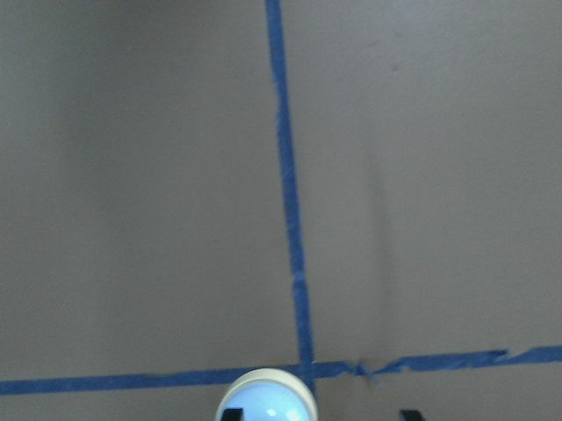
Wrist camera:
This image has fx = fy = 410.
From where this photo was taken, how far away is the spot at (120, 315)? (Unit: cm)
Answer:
Looks like 27.7 cm.
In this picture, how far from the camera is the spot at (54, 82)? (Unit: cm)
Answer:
Somewhere near 28.2 cm.
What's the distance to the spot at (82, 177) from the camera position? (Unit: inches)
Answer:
It's roughly 11.0 in from the lens.
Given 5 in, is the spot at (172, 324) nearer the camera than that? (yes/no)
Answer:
no
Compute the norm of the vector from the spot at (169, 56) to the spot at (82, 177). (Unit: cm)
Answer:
The distance is about 10.2 cm.
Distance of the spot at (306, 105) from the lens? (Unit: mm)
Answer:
I'd estimate 266 mm.
